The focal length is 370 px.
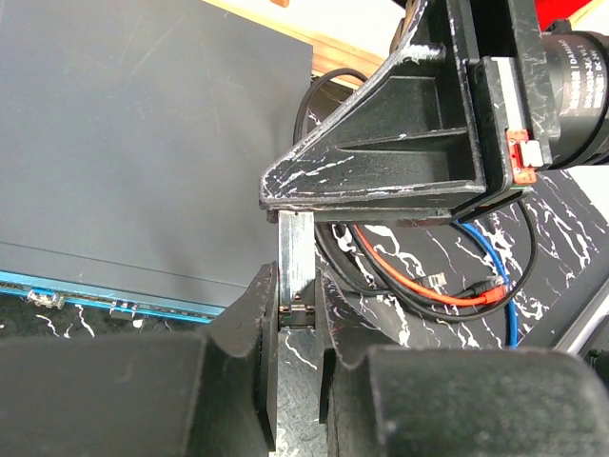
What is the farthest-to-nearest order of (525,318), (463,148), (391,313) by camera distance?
(525,318) → (391,313) → (463,148)

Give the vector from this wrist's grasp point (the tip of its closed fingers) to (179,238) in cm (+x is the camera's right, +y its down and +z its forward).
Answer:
(-8.2, -1.5, 9.6)

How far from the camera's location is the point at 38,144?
234 millimetres

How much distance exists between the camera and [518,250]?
0.443 meters

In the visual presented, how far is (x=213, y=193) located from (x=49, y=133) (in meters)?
0.111

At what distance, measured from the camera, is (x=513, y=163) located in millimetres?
122

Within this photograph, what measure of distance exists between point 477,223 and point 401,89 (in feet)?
1.094

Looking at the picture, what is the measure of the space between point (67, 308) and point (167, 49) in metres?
0.218

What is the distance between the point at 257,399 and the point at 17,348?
0.162ft

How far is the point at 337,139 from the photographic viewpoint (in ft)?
0.465

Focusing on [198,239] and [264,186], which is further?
[198,239]

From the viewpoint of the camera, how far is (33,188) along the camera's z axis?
0.730 ft

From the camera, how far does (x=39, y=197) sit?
22.2 centimetres

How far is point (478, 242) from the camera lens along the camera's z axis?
1.380ft

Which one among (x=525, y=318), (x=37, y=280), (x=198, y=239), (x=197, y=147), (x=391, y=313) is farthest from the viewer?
(x=525, y=318)

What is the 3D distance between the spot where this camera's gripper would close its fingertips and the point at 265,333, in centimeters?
6.4

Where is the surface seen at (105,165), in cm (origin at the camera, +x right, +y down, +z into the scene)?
(-13.4, -4.5, 24.6)

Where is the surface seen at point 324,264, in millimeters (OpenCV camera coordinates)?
(16, 29, 330)

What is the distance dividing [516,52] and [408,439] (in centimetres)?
13.9

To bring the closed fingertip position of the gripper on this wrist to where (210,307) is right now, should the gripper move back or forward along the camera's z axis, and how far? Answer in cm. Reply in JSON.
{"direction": "forward", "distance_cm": 8.6}

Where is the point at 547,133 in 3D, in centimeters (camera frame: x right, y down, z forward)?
(8.1, -3.3, 12.3)

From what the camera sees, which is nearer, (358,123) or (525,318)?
(358,123)

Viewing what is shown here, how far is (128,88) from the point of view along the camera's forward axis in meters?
0.277

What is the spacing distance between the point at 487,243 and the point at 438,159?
0.316m

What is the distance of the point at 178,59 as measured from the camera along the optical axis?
307 millimetres

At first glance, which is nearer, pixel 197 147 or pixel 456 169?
pixel 456 169

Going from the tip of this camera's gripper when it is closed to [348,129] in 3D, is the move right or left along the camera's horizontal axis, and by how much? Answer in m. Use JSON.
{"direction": "right", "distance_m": 0.018}
